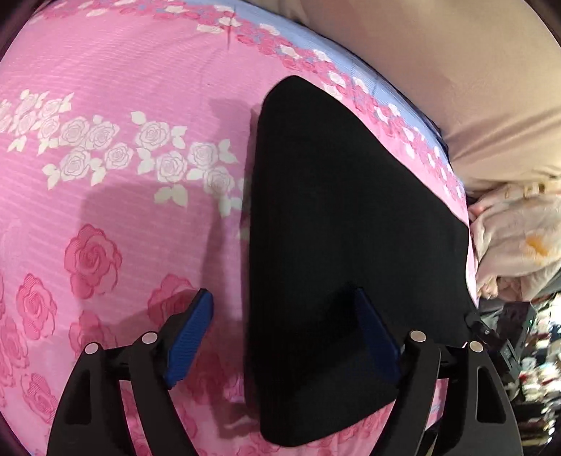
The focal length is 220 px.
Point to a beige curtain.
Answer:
(464, 63)

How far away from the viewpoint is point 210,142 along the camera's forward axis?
14.2 centimetres

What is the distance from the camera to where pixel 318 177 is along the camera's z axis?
6.13 inches

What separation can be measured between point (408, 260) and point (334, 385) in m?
0.13

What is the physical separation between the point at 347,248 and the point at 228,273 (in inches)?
3.18

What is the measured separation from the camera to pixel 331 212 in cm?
15.1

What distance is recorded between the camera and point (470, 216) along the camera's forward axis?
0.48 m

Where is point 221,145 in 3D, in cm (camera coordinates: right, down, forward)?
(-4.1, -5.8, 14.5)

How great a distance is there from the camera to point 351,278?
142 mm

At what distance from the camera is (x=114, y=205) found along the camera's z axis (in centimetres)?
9.8

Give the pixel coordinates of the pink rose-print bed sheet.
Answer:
[102,164]

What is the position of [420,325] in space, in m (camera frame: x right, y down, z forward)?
(0.136, 0.094, 0.170)

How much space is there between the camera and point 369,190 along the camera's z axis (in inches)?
7.03

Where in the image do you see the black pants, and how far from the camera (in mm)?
[340,223], 152 mm

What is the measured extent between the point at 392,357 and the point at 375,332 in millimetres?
20

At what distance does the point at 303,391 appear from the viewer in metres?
0.10

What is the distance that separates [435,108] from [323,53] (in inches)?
12.23

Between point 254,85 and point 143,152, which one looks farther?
point 254,85

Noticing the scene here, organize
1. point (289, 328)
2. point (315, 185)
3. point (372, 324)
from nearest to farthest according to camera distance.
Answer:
point (372, 324) → point (289, 328) → point (315, 185)

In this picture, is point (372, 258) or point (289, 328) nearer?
point (289, 328)
